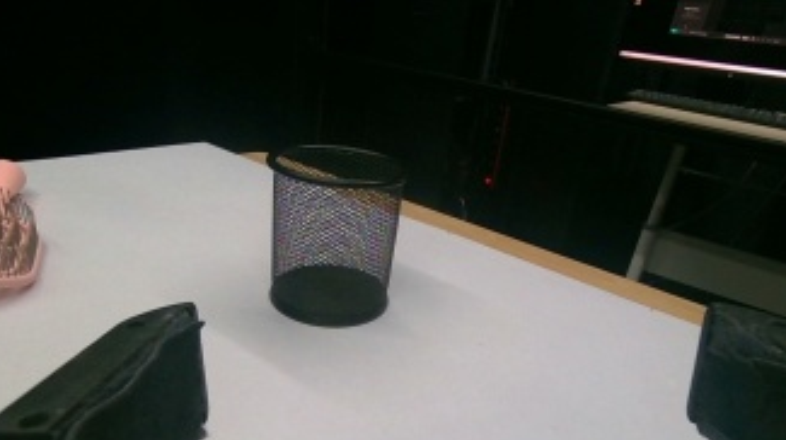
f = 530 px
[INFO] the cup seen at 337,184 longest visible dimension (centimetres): 12.5
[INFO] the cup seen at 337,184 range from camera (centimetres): 29.8
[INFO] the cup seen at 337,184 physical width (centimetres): 7.7
